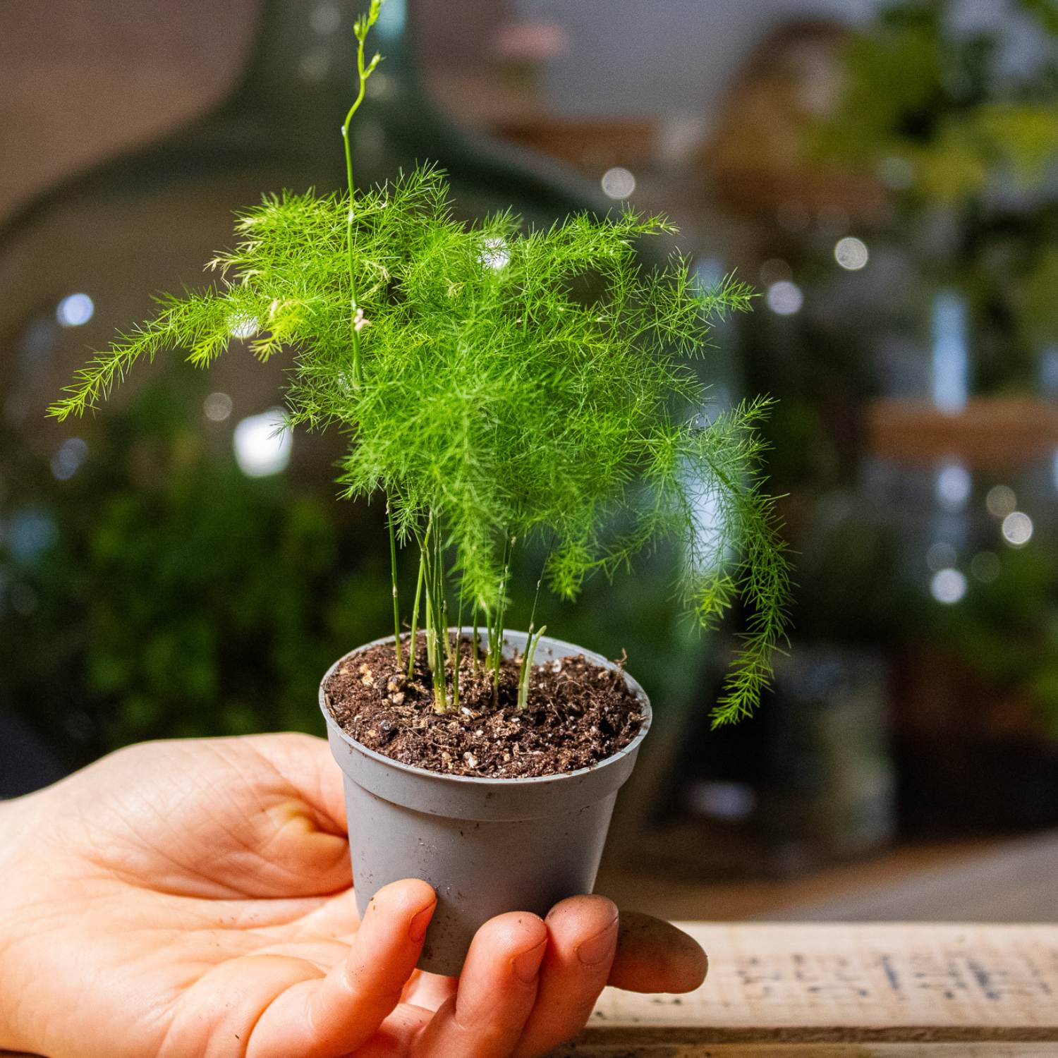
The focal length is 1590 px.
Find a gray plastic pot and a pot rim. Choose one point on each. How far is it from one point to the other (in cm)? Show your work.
Gray plastic pot: pixel (478, 825), depth ≈ 28.7 cm
Pot rim: pixel (484, 779), depth ≈ 28.0 cm
Offset in the image plane ≈ 1.0 cm
Depth offset = 28.7 − 28.0 = 0.7 cm
Straight-line distance = √(offset in the image plane² + depth offset²) = √(1.0² + 0.7²) = 1.2 cm
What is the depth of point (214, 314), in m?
0.293
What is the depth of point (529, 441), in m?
0.285
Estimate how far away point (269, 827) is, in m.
0.344
